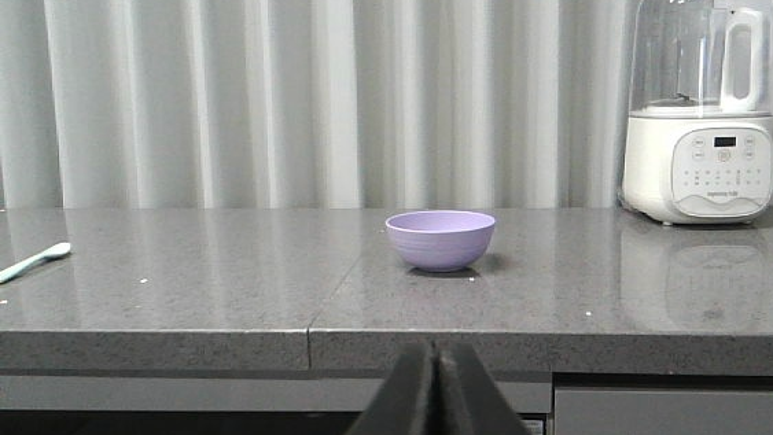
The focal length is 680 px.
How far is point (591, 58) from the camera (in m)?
1.21
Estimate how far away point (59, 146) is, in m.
1.26
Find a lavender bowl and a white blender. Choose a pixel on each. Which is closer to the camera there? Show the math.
Lavender bowl: at (437, 240), depth: about 75.8 cm
White blender: at (700, 148), depth: about 98.2 cm
Comparison: 75.8 < 98.2
Answer: lavender bowl
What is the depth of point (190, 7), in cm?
121.4
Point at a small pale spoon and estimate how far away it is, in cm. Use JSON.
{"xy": [56, 251], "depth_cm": 89.4}
